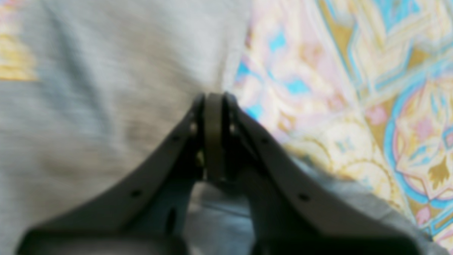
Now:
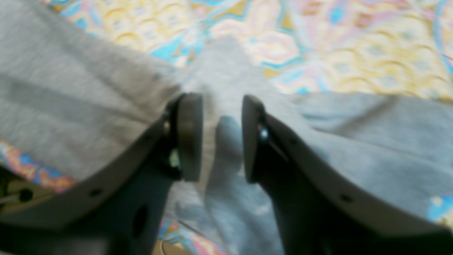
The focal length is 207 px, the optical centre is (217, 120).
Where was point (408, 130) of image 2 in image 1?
out of view
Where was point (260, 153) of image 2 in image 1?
on the gripper
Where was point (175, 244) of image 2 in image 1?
out of view
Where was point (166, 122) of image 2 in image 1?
on the gripper
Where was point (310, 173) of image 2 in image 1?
on the gripper
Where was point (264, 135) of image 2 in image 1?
on the gripper
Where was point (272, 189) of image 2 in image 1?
on the gripper
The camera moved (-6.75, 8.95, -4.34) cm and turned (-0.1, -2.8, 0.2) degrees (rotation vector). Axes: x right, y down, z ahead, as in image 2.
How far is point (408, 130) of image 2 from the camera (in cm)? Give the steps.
In image 1: out of view, so can't triangulate
Depth by eye ~ 14.5 cm
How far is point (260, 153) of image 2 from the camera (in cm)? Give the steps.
In image 1: it moves with the camera, so can't triangulate
Depth by eye ~ 9.0 cm
